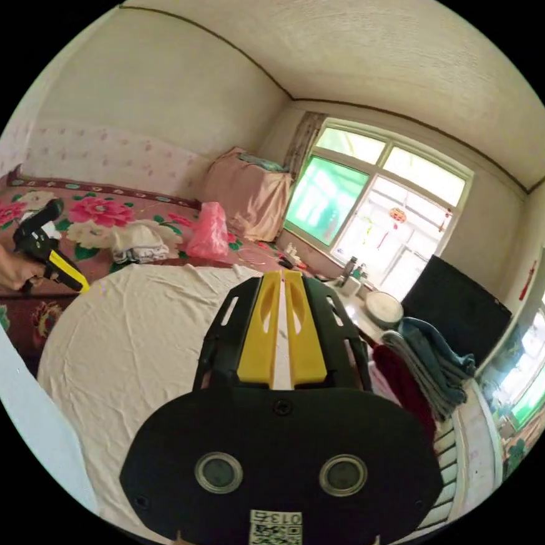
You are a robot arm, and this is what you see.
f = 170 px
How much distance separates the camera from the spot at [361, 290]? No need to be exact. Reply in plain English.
The spot at [361, 290] has a depth from the camera of 1.44 meters.
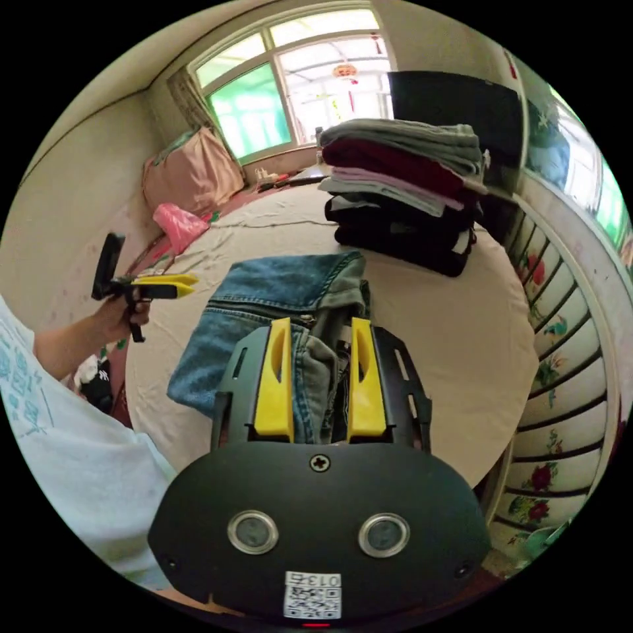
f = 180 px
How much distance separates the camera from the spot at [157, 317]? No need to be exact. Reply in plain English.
The spot at [157, 317] has a depth from the camera of 0.48 meters.
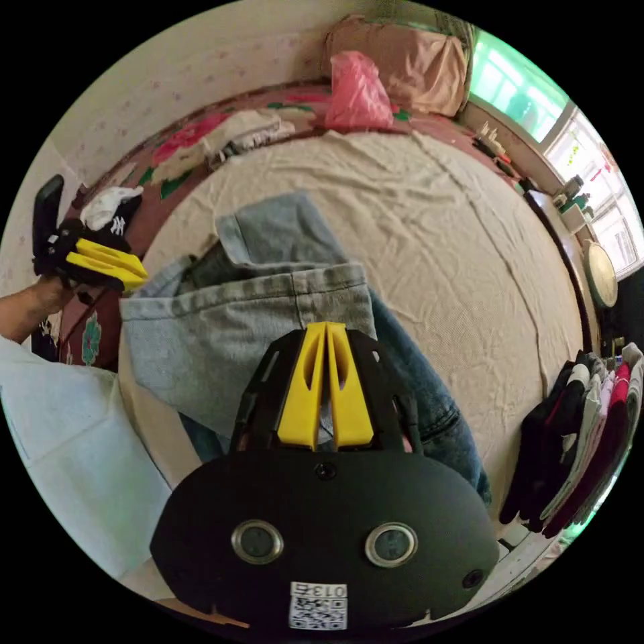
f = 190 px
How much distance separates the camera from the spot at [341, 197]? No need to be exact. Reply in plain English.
The spot at [341, 197] has a depth from the camera of 0.27 meters.
